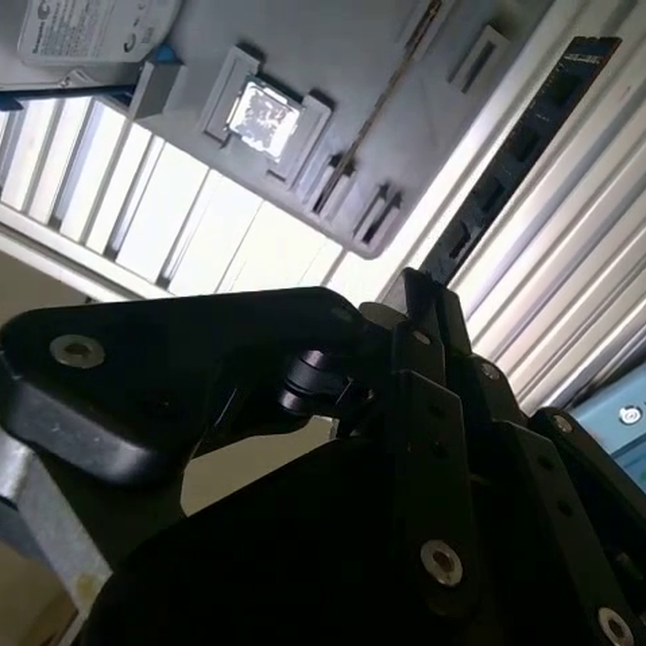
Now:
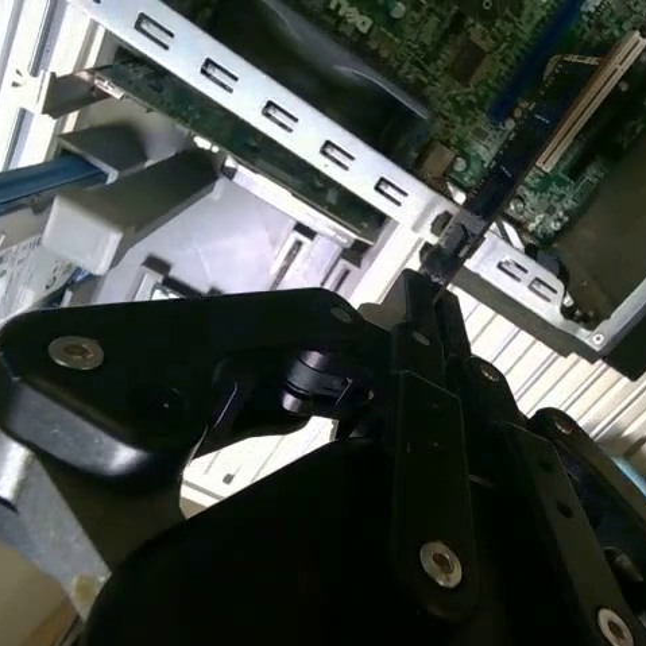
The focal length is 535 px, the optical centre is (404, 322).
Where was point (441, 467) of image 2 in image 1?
on the gripper
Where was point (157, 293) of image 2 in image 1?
[249, 87]
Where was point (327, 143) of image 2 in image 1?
out of view
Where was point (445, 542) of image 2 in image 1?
on the gripper
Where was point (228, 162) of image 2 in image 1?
out of view
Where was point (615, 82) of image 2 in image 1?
out of view
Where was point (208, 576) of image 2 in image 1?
on the gripper
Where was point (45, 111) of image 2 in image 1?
out of view
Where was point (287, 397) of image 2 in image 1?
on the gripper
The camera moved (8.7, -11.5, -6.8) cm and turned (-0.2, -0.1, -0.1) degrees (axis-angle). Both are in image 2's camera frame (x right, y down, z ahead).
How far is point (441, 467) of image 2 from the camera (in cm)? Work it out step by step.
In image 1: it moves with the camera, so can't triangulate
Estimated depth ≈ 7.8 cm
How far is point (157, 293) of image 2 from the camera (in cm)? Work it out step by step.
In image 1: (249, 87)
Lens distortion: small
Corrected for the turn = (249, 87) rotated by (0.2, 0.1, 0.1) degrees = (250, 85)
Parallax in y = 85 − 293 = -208 px
Pixels from centre = 85 − 322 = -237 px
Depth = (focal length × move down − pixels from centre × move ahead) ÷ parallax = (535 × (-11.5) − (-237) × (-6.8)) ÷ (-208) = (-6152.5 − 1611.6) ÷ (-208) = -7764.1 ÷ (-208) = 37.3 cm
